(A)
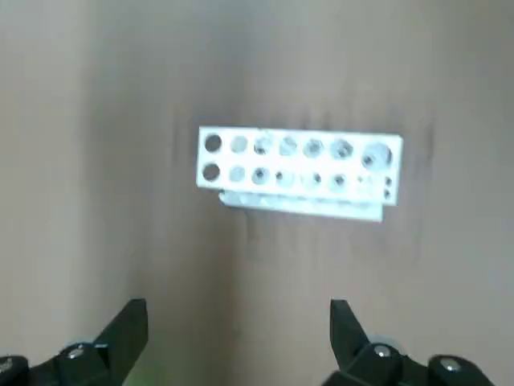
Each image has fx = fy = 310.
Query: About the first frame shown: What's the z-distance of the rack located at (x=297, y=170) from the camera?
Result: 13.3 in
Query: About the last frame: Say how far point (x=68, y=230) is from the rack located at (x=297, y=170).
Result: 17.7 in
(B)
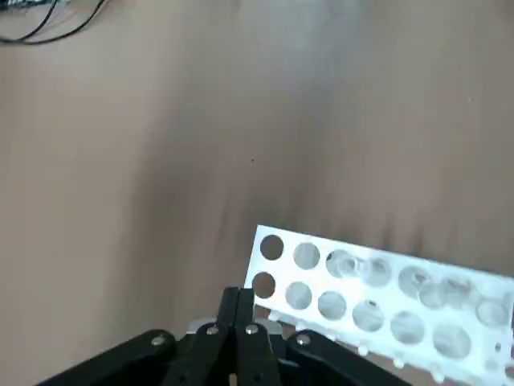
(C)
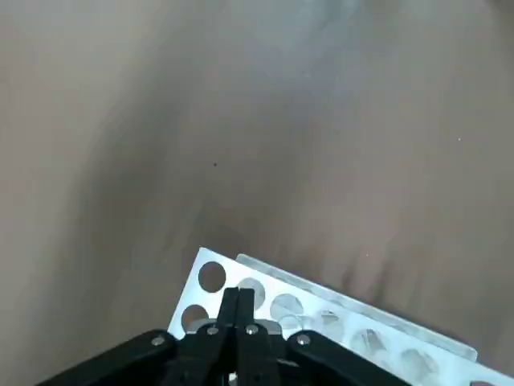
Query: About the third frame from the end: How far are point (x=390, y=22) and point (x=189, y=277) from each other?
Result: 17.9 in
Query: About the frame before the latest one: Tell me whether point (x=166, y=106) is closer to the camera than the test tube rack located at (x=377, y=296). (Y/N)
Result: N
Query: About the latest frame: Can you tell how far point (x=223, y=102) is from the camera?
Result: 14.9 in
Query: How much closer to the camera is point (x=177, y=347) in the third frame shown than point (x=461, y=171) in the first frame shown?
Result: 10.8 in
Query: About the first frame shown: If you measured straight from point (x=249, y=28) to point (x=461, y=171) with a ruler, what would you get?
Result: 13.3 in
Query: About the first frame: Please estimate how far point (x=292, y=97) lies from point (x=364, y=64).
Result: 4.0 in
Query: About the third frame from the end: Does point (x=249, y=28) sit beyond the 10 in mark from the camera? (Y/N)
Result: Y
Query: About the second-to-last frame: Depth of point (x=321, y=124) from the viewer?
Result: 15.0 in
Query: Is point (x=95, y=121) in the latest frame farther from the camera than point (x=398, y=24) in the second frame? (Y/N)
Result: Y
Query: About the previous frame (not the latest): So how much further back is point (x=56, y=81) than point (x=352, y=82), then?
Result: 9.5 in
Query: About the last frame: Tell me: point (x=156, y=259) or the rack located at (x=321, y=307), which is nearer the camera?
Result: the rack located at (x=321, y=307)
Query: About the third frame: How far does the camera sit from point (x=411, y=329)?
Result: 10.3 in
